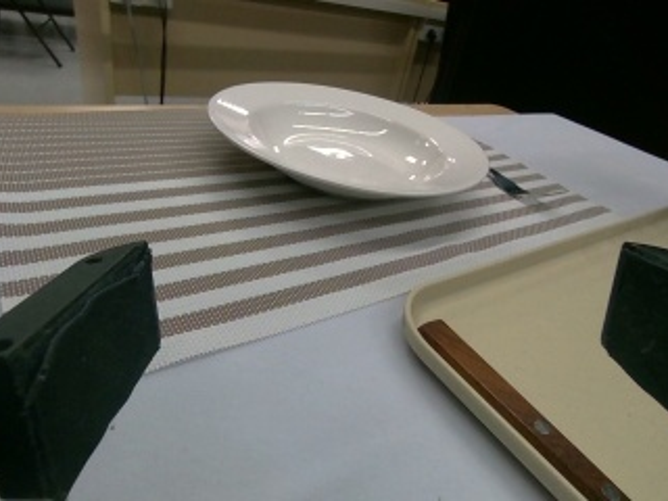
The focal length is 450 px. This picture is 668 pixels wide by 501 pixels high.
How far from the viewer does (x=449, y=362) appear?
190 millimetres

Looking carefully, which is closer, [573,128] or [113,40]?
[573,128]

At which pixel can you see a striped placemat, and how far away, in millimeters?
(149,199), 270 millimeters

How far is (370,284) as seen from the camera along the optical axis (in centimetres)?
24.3

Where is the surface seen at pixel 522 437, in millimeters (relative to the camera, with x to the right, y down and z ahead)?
(67, 66, 160)

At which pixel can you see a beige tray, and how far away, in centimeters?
[539, 303], 25.5 centimeters

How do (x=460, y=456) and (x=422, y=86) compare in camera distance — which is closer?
(x=460, y=456)

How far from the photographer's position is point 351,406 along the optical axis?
0.18 meters

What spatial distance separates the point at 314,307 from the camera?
0.719 feet

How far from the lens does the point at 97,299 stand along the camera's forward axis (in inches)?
2.79

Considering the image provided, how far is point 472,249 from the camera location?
297 millimetres

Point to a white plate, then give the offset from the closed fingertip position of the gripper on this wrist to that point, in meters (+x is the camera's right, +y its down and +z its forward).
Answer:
(349,140), offset (0.005, -0.099, 0.289)

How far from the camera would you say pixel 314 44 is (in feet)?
5.43

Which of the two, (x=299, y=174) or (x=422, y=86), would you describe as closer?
(x=299, y=174)

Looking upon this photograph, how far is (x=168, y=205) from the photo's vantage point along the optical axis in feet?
0.88

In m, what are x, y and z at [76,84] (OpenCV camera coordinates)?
(-1.367, -0.881, 2.381)

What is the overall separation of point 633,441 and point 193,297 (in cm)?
19.8

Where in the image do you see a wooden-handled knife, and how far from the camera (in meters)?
(518,410), 0.172 meters

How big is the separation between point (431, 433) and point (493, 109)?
0.67 metres

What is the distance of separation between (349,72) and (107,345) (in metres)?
1.89

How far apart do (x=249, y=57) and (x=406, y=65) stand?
0.76m
